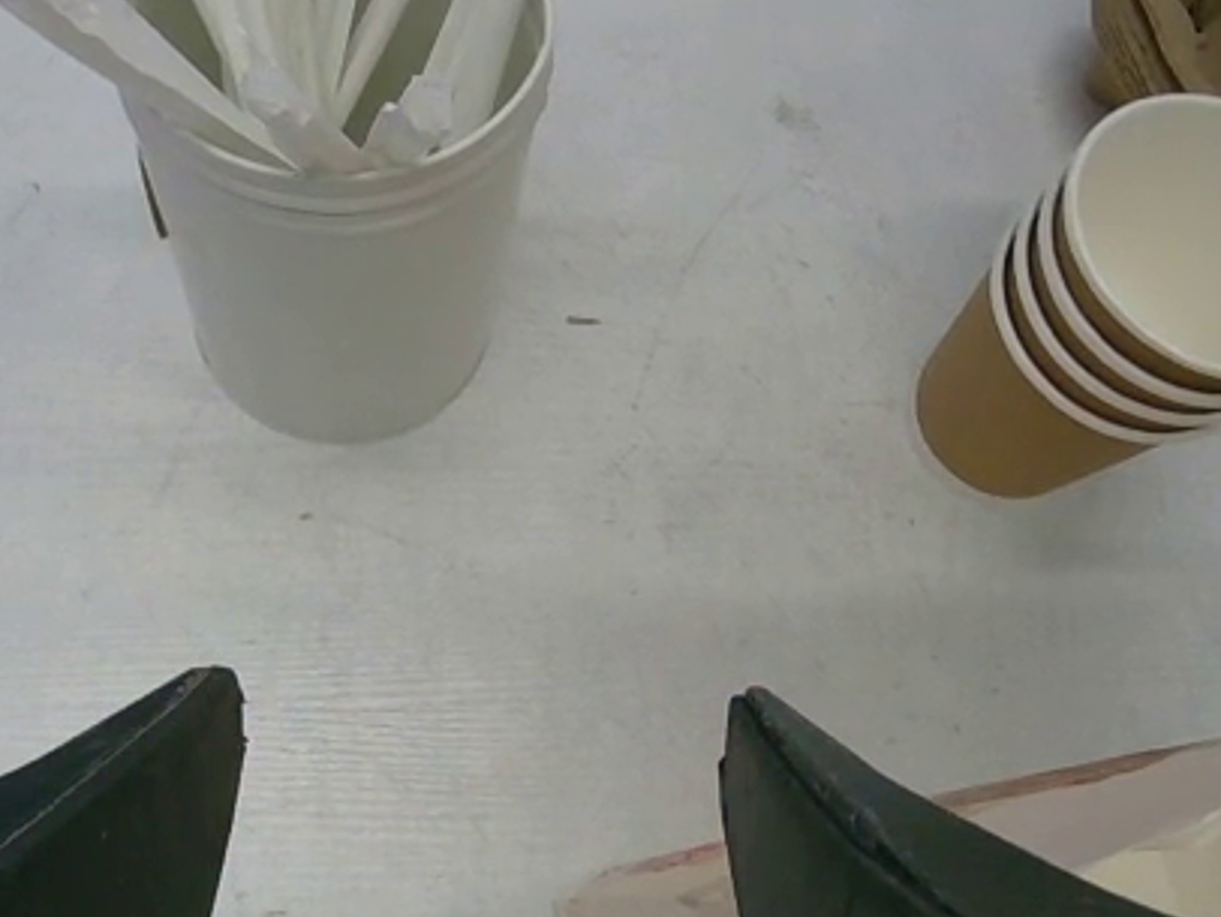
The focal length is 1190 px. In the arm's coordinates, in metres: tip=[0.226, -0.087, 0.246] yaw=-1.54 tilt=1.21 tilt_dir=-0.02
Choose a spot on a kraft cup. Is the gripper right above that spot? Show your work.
Kraft cup: pixel (1216, 242)
Where the gripper would land: (413, 859)
Error right in the image: about 0.217 m
Error up in the image: about 0.166 m
Image right, in the arm's axes = (cos(yaw), sin(yaw)) = (cos(-1.54), sin(-1.54)) = (0.031, -1.000)
Image up, in the arm's axes = (-sin(yaw), cos(yaw)) = (1.000, 0.031)
Move = error right * image right + error up * image up = 0.217 * (0.031, -1.000) + 0.166 * (1.000, 0.031) = (0.173, -0.212) m
Goal = tip + move = (0.226, -0.087) + (0.173, -0.212) = (0.399, -0.299) m
Distance to move = sqrt(0.173^2 + (-0.212)^2) = 0.274 m
Lined up (within 0.02 m)? 0.274 >= 0.02, so no
